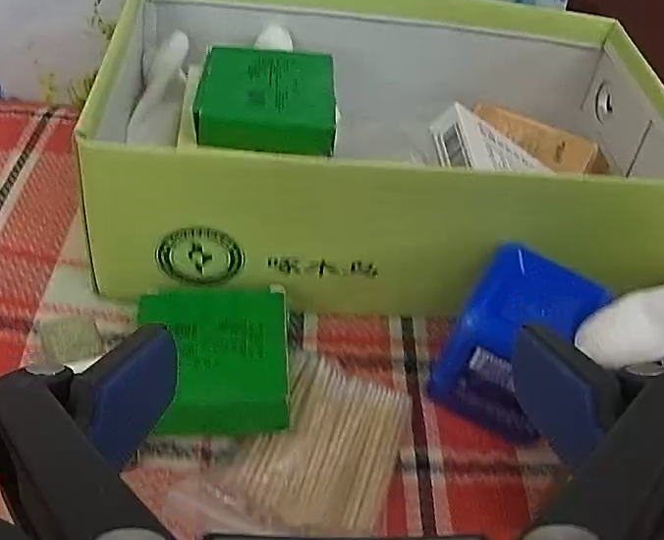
pixel 71,46 vs pixel 578,189, which is further away
pixel 71,46
If you stretched a string from pixel 578,189 straight to pixel 2,53, how long would it be?
around 13.4 in
Relative to the camera, is pixel 612,391 farther off than pixel 2,53? (Y/N)
N
In this picture, how far from the camera is pixel 466,225?
around 11.4 in
